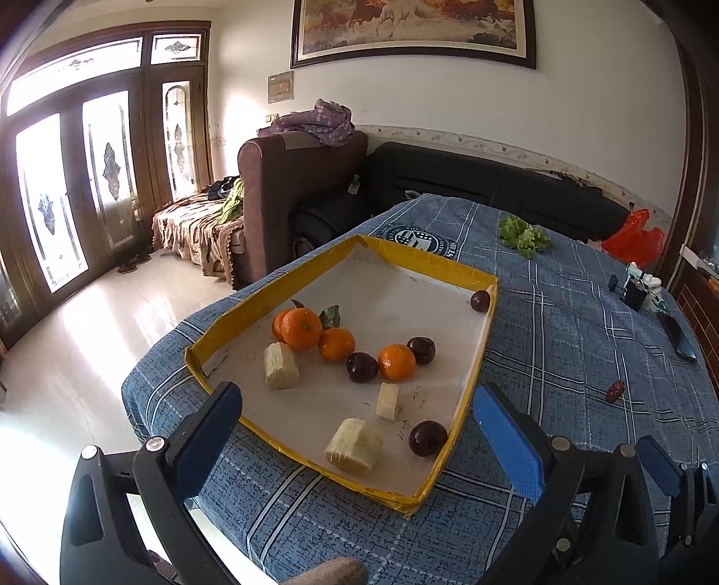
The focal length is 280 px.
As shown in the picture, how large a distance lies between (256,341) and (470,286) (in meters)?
0.284

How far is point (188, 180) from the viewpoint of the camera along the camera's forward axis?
2.475 metres

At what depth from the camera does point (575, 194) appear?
1116 mm

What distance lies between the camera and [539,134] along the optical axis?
46.57 inches

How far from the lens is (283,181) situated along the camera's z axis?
4.170ft

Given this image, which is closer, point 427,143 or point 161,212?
point 427,143

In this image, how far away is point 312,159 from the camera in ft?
4.407

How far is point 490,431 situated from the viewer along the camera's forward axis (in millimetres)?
85

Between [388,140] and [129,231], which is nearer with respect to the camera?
[388,140]

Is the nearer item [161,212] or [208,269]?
[208,269]

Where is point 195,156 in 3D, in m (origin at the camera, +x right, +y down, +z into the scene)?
(-1.842, -1.649, 2.408)

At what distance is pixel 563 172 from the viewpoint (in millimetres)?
1213

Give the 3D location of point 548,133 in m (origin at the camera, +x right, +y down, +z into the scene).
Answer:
(1.159, -1.030, 1.149)

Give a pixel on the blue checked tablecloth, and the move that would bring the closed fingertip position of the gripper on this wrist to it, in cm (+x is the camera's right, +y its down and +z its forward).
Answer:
[562,342], offset (27.2, 1.8, 16.1)

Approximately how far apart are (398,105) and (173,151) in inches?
93.06

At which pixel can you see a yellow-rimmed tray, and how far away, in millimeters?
(425, 259), 384 millimeters

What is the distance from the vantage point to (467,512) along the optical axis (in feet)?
0.468

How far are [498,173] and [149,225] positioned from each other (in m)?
3.129

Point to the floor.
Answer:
(90, 324)

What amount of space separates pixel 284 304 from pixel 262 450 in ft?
0.591
